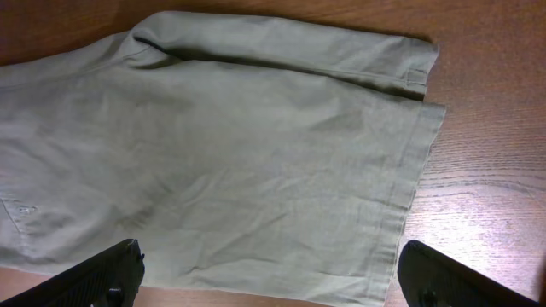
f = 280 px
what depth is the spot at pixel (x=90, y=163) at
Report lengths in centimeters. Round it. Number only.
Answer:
33
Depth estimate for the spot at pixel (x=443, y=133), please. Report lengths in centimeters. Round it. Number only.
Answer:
26
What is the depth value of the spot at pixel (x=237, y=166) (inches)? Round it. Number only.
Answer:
12
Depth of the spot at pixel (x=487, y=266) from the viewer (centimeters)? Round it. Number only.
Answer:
29
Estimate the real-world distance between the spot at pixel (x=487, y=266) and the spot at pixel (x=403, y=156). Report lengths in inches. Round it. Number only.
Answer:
6
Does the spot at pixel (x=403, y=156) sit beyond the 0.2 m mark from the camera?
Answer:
yes
